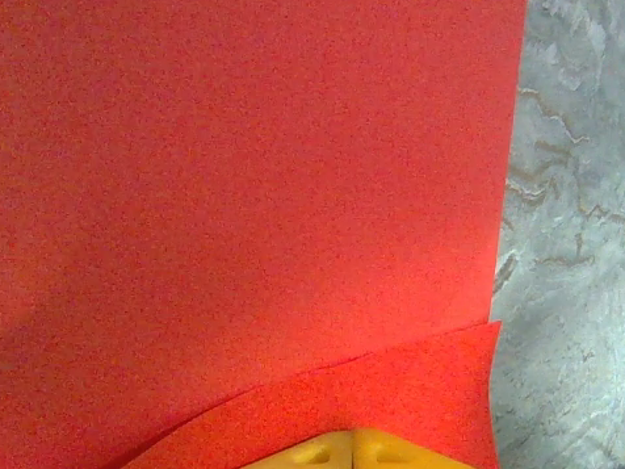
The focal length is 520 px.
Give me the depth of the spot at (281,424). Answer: About 0.079 metres from the camera.
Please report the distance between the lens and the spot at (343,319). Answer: Roughly 0.086 metres from the viewpoint.
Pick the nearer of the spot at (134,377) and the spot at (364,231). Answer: The closer one is the spot at (134,377).
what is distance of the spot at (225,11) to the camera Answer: Roughly 0.063 metres from the viewpoint.
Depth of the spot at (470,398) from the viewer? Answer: Depth: 0.116 metres.
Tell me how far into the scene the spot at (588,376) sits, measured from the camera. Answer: The spot at (588,376) sits about 0.187 metres away.
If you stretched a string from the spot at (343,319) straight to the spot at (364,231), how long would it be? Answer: I'd say 0.015 metres.
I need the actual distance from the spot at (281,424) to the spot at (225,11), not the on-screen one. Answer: Close to 0.059 metres.
